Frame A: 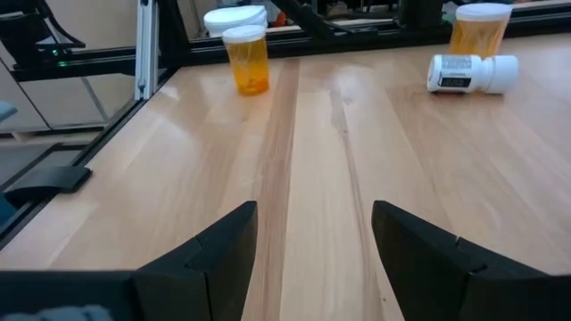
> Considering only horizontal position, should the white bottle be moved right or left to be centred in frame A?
Left.
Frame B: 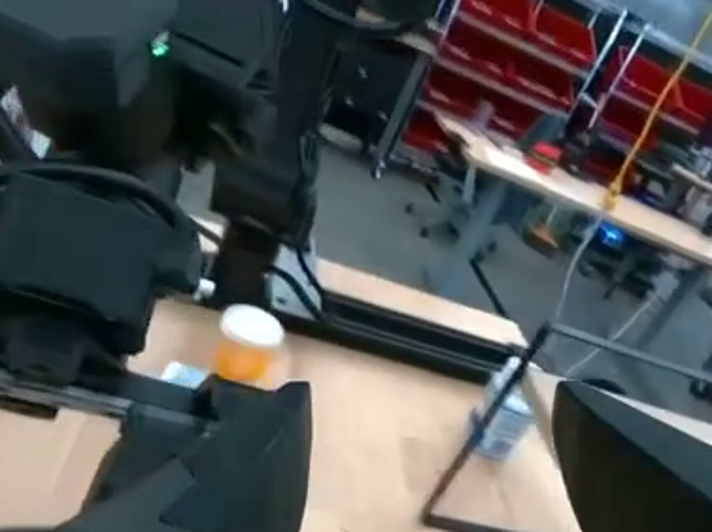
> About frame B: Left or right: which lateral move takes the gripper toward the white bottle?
Right.
